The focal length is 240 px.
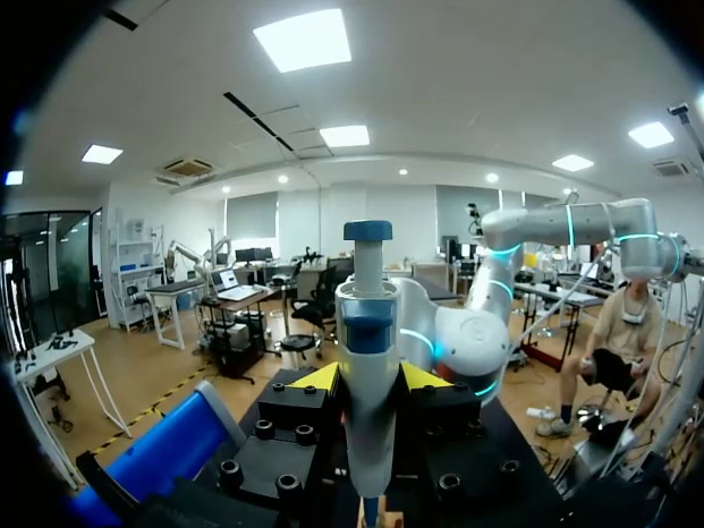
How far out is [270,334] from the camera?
9.854 ft

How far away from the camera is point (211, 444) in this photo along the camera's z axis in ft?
0.599

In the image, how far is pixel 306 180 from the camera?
483.8cm

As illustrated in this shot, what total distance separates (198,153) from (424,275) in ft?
15.785

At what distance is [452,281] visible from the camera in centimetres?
493.1

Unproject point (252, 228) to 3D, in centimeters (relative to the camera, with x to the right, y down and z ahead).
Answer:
(-251.2, -90.9, 565.4)

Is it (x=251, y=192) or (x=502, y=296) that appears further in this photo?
(x=251, y=192)

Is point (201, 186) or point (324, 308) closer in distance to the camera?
point (324, 308)

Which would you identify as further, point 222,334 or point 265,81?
point 222,334

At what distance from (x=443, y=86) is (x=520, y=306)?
13.117 ft

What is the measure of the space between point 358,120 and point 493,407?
290.2 cm

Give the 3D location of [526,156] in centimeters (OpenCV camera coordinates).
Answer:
(273.8, -176.6, 281.4)

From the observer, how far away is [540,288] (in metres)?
2.011

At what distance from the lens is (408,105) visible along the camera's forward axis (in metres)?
2.076

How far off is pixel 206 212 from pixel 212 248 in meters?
3.392

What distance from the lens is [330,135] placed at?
109.91 inches

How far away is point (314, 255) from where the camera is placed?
471.2 centimetres

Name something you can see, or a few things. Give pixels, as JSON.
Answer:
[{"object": "pipette", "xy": [365, 422]}]
